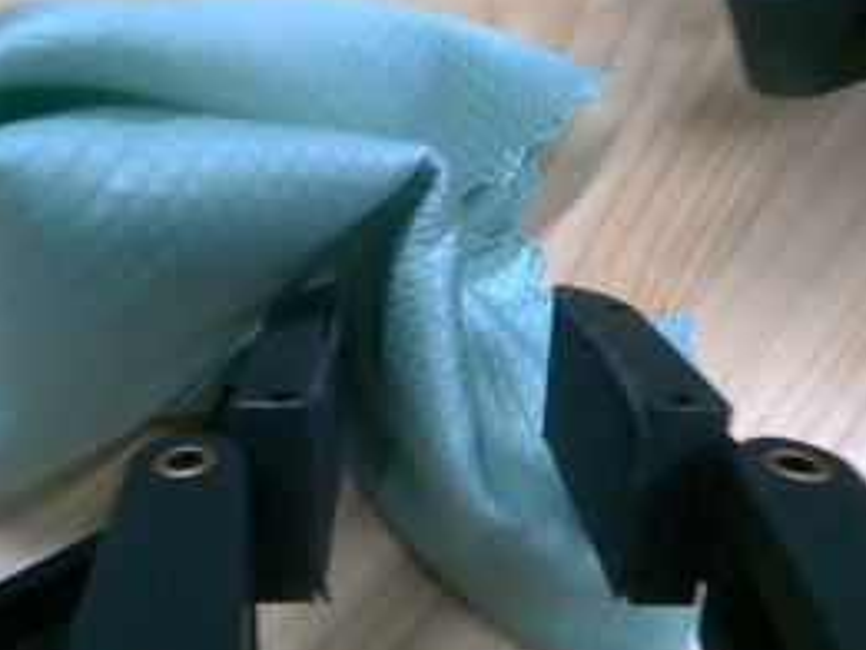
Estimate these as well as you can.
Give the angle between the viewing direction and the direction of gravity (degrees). 28°.
